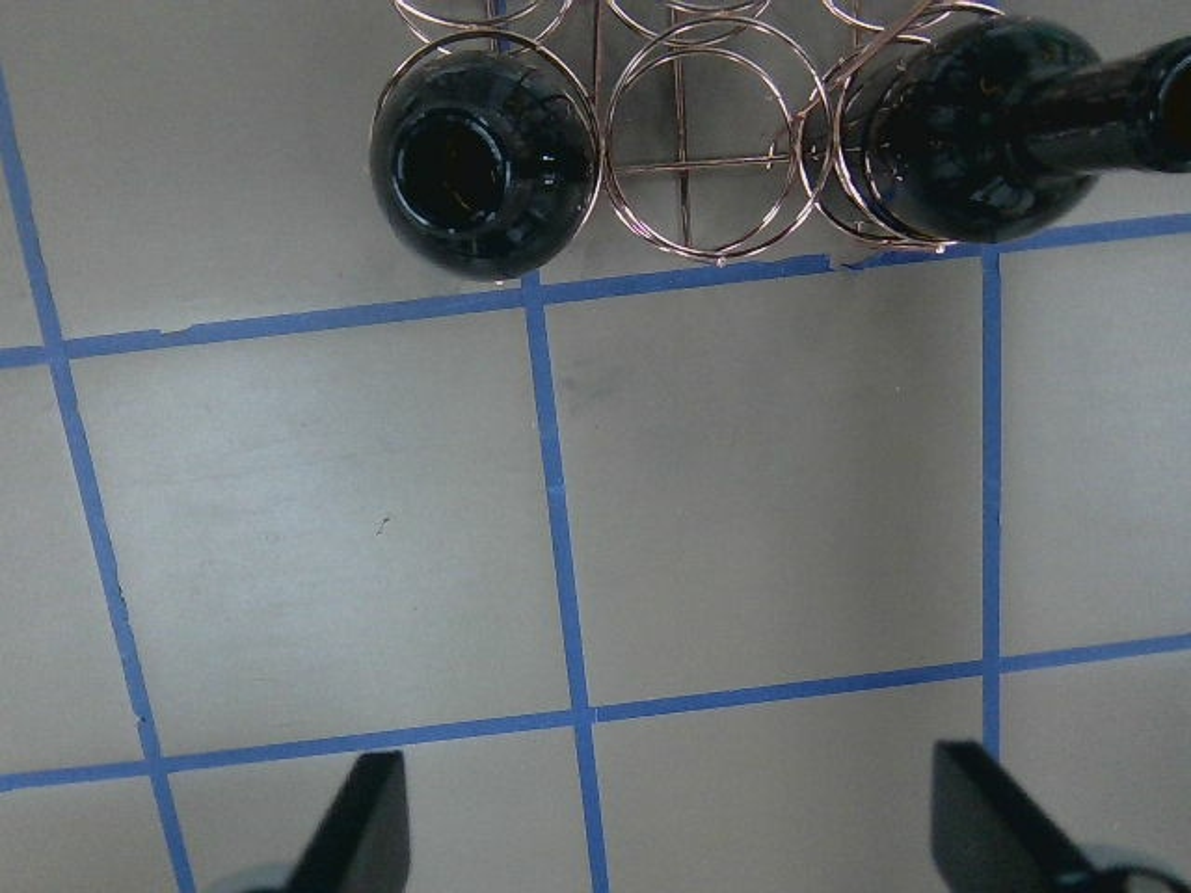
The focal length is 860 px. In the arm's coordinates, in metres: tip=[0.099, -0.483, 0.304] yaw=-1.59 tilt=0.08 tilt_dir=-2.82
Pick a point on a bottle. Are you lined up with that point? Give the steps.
Bottle: at (481, 157)
Going straight down, the gripper lands at: (608, 461)
Error right in the image ~ -0.034 m
Error up in the image ~ 0.115 m
Image right, in the arm's axes = (cos(yaw), sin(yaw)) = (cos(-1.59), sin(-1.59)) = (-0.019, -1.000)
Image up, in the arm's axes = (-sin(yaw), cos(yaw)) = (1.000, -0.019)
Move = error right * image right + error up * image up = -0.034 * (-0.019, -1.000) + 0.115 * (1.000, -0.019) = (0.116, 0.032) m
Goal = tip + move = (0.099, -0.483) + (0.116, 0.032) = (0.215, -0.451) m
Length of the move = sqrt(0.116**2 + 0.032**2) = 0.120 m
Lined up (within 0.02 m)? 0.120 >= 0.02, so no
